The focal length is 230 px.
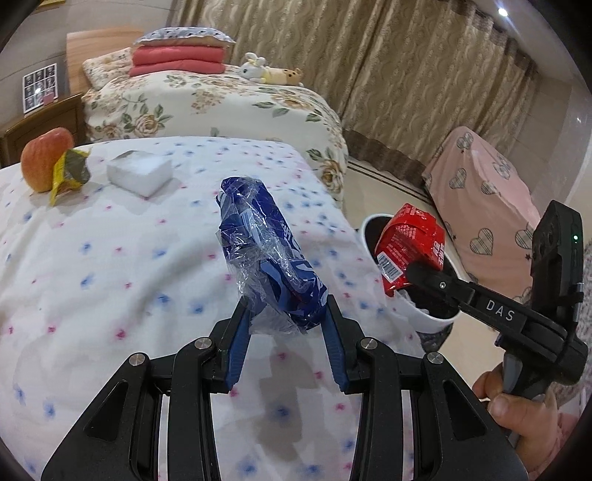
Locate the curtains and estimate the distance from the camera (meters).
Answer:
(426,74), 1.230 meters

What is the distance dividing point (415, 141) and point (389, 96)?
18.89 inches

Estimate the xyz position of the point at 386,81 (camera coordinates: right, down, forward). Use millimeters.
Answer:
(833, -1324, 1388)

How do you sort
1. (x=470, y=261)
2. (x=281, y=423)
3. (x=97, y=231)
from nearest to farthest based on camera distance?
(x=281, y=423), (x=97, y=231), (x=470, y=261)

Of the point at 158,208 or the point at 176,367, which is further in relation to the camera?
the point at 158,208

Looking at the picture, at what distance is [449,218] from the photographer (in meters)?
1.41

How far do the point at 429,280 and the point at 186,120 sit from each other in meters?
0.98

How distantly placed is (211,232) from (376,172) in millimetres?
1953

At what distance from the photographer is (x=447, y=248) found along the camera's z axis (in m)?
1.30

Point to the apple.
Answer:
(44, 159)

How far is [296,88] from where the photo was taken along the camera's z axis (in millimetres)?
1022

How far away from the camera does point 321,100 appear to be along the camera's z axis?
104.1cm

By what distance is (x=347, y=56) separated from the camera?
1329 mm

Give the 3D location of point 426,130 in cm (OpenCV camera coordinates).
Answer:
(125.7, -100.5, 156.1)

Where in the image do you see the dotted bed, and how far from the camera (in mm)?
[111, 266], 145 mm

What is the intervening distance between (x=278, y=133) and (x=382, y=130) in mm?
1379

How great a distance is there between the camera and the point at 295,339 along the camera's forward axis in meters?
0.15

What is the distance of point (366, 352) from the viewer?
0.229ft

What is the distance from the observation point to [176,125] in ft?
2.61

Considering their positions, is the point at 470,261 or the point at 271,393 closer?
the point at 271,393
